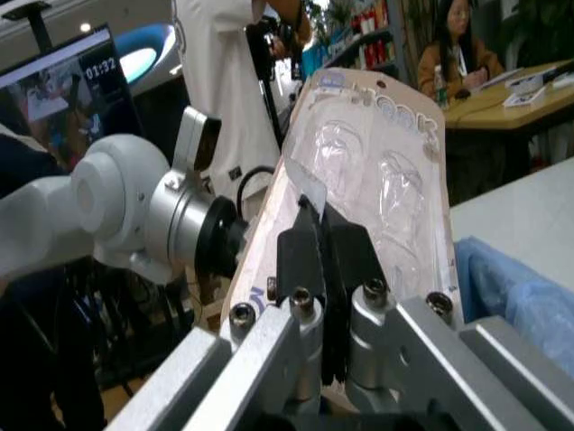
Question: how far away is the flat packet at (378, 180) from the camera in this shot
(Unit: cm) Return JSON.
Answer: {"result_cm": 17.9}

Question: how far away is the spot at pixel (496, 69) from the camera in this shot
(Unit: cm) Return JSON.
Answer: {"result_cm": 188.5}

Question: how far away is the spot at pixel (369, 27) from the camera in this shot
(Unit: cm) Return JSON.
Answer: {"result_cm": 268.1}

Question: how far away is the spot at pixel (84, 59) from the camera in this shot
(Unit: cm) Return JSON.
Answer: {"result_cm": 177.0}

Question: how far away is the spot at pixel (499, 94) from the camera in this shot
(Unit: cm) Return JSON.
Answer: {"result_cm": 145.6}

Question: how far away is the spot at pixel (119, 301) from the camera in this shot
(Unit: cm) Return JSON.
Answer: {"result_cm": 245.8}

